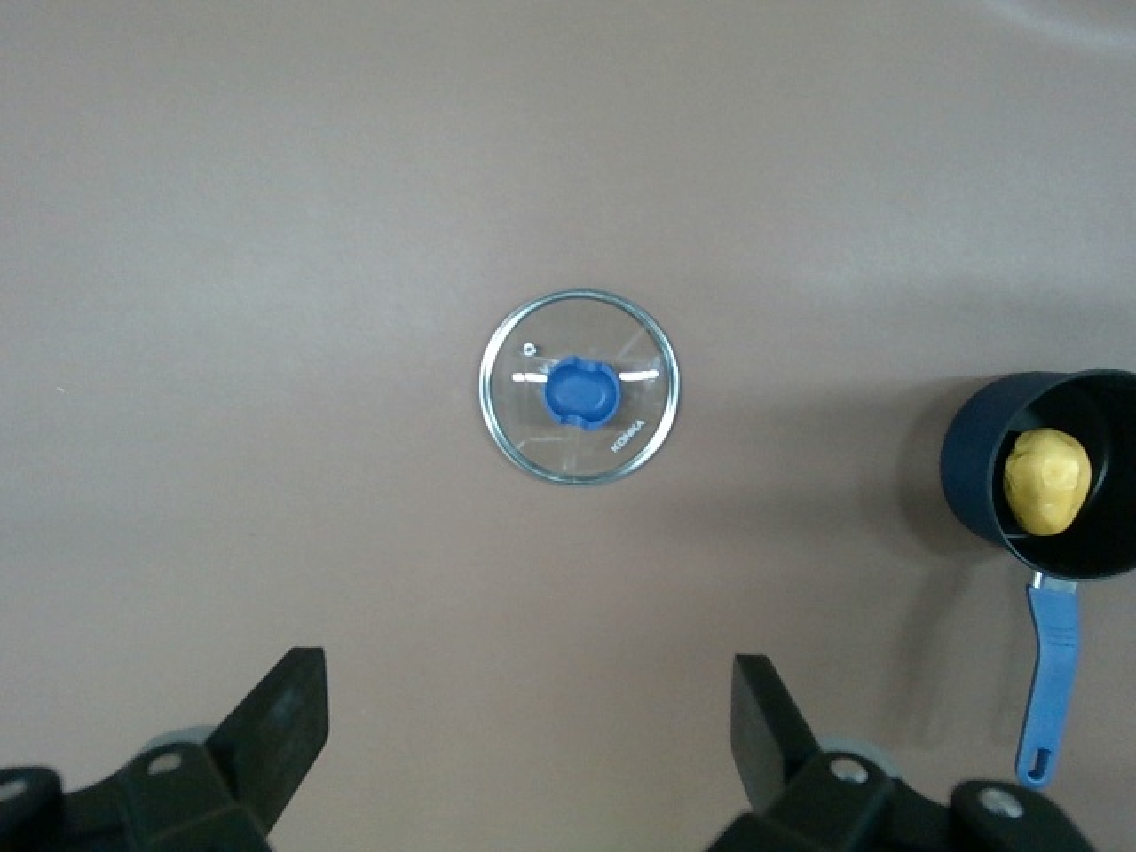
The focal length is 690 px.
### Does the lid surpass 100 millimeters in width? Reply YES or NO.
YES.

### Work out how far the pot is from the camera's viewpoint. A rough figure will do. Answer in a sentence.
It's about 572 millimeters away.

### What depth does the camera see the lid at? A rough figure will do. Tell me briefly.
Roughly 541 millimeters from the viewpoint.

